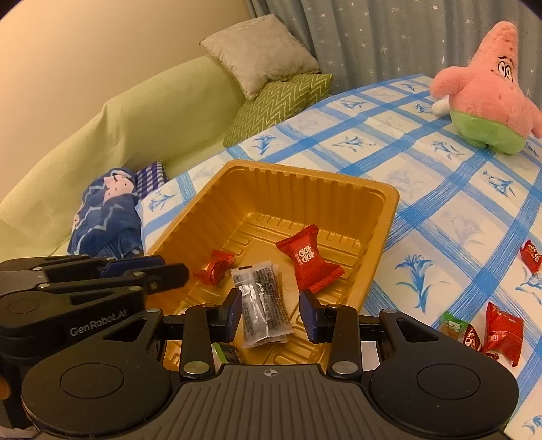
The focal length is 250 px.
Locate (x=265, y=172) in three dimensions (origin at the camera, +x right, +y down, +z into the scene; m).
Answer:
(-0.007, -0.072, 0.290)

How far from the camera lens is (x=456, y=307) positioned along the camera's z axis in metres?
0.19

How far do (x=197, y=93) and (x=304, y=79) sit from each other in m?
0.50

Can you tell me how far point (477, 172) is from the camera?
0.910ft

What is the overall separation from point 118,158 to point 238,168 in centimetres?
100.8

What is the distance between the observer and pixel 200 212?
285mm

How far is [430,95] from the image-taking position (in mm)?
462

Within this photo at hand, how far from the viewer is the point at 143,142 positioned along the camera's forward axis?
102.1cm

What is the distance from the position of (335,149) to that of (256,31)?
998 mm

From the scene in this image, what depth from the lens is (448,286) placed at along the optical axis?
0.20 m

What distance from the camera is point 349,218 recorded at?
0.857ft

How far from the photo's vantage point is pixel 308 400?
4.7 cm

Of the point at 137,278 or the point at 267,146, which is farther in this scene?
the point at 267,146

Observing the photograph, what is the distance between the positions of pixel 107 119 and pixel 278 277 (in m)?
1.16

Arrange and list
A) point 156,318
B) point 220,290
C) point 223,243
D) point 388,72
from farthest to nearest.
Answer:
point 388,72 → point 223,243 → point 220,290 → point 156,318

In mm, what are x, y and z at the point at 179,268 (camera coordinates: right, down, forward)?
(-64, 24, 170)

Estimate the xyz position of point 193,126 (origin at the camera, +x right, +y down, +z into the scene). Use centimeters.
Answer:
(-37.1, -51.9, 110.4)

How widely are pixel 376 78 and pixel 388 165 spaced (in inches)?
28.31

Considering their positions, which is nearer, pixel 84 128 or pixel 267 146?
pixel 267 146

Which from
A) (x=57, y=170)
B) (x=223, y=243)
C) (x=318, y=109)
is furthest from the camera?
(x=57, y=170)

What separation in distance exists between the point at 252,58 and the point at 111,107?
686mm

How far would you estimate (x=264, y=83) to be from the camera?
96.3 centimetres

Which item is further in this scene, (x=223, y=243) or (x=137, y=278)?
(x=223, y=243)
